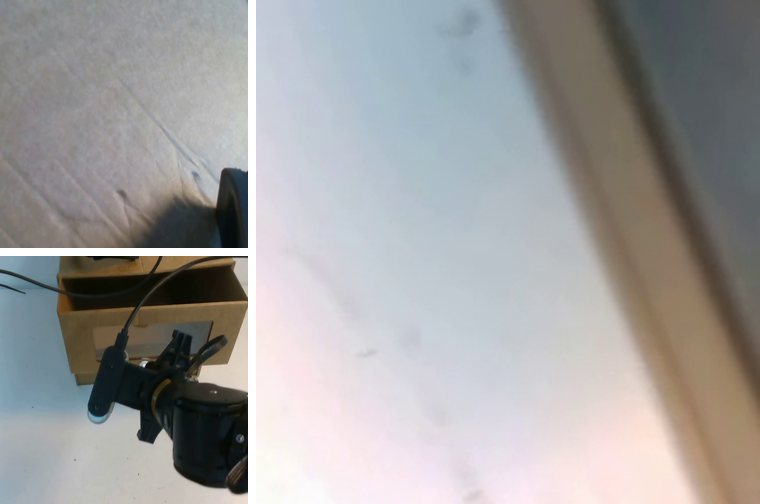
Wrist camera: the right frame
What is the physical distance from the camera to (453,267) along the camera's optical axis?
1.114ft

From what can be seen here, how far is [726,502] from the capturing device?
38.3 centimetres

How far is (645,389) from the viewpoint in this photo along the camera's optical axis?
380 mm

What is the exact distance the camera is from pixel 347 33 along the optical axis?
1.076 feet

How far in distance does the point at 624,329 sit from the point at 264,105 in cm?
11.9

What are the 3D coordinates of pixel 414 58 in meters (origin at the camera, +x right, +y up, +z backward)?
(-0.022, 0.046, -0.340)

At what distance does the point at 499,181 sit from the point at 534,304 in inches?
1.27

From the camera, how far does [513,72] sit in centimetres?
36.1

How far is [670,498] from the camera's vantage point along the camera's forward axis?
38.0 cm

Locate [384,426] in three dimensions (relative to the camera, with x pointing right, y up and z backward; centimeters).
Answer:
(-2.8, -4.0, -31.9)

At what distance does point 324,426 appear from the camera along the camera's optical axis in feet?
1.01

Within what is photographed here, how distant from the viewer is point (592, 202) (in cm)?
37.1

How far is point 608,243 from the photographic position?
0.37 meters

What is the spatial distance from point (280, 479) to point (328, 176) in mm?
69

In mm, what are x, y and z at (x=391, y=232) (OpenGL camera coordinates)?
(-27, 5, -329)

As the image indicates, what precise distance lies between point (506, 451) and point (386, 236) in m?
0.06
